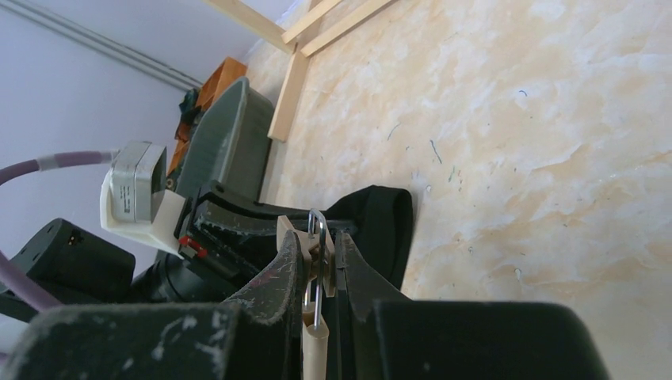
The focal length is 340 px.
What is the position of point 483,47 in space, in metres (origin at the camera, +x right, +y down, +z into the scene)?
(0.105, -0.104, 0.242)

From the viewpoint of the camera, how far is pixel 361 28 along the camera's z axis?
1.291ft

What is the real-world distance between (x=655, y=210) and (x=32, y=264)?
1.108ft

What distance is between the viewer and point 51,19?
2.443ft

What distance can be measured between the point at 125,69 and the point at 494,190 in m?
0.944

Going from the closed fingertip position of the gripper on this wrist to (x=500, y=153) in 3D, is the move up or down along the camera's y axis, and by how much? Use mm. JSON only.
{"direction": "up", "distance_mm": 44}

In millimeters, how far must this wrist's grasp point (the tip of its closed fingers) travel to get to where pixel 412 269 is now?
104

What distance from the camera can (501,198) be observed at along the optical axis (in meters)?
0.197

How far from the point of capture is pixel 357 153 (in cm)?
32.5

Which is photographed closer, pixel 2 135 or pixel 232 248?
pixel 232 248

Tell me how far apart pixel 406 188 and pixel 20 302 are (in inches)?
11.08

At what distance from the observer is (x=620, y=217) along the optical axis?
0.150 meters

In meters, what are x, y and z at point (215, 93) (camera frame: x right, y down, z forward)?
(-0.247, -0.204, 0.700)

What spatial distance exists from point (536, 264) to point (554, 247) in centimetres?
1.2

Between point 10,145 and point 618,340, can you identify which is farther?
point 10,145

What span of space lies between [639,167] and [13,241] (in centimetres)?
96.5

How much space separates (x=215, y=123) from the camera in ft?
2.079

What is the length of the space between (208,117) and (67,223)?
1.406 ft

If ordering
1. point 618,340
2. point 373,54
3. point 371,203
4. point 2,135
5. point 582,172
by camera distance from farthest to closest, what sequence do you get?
point 2,135, point 373,54, point 371,203, point 582,172, point 618,340

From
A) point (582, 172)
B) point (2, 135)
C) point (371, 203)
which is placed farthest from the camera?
point (2, 135)

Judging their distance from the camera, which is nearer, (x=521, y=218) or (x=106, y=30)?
(x=521, y=218)

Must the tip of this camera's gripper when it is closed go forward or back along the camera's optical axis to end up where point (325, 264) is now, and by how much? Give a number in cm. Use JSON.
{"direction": "back", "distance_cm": 2.6}

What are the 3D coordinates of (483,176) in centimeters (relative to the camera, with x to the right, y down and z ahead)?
(9.1, -1.0, 21.0)

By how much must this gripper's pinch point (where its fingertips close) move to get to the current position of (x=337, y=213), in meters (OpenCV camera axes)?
(0.005, -0.003, 0.145)

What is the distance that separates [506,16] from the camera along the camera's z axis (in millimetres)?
235

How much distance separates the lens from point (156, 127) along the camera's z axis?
0.874 m

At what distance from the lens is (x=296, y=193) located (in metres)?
0.394
